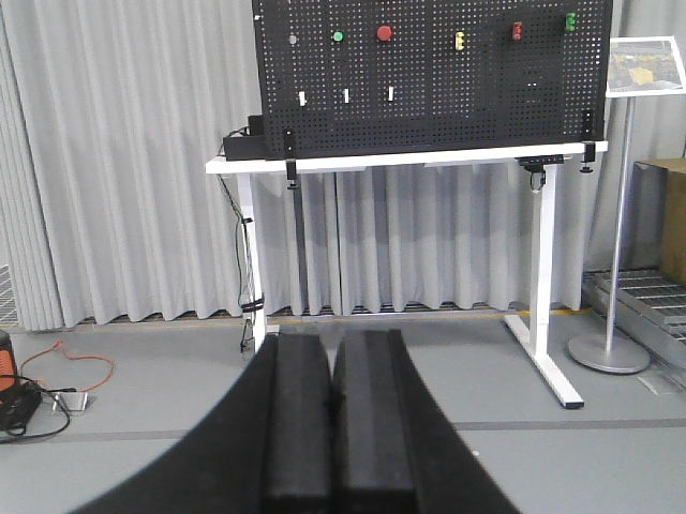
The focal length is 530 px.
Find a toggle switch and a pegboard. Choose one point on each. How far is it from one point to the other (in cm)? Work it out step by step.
Toggle switch: at (516, 31), depth ≈ 144.5 cm
Pegboard: at (428, 96), depth ≈ 151.1 cm
Offset across the image ≈ 27.5 cm
Depth offset = 151.1 − 144.5 = 6.6 cm
Straight-line distance = √(offset across the image² + depth offset²) = √(27.5² + 6.6²) = 28.3 cm
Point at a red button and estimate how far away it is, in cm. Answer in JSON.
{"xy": [384, 33], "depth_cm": 144.6}
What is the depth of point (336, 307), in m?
2.392
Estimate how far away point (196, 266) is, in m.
2.360
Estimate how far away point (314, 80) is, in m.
1.496
